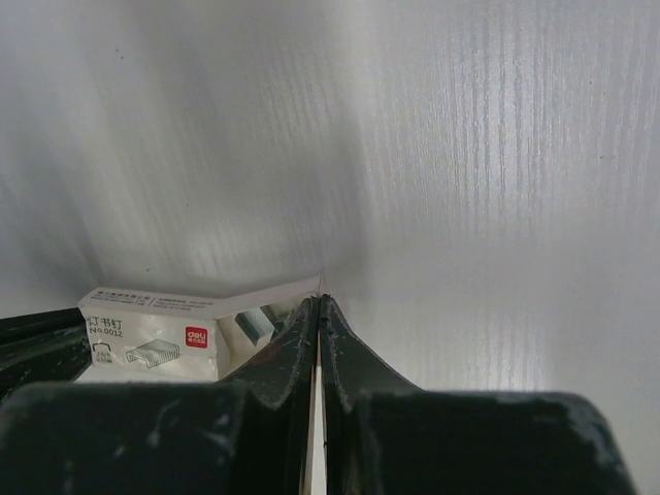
- Given pixel (119, 243) and pixel (90, 100), return the one farther from the camera.
- Pixel (119, 243).
- Depth of pixel (303, 312) from the viewer?
- About 12.3 cm.
- What is the Euclidean distance between pixel (540, 357) and pixel (519, 166)?
- About 7.7 cm.
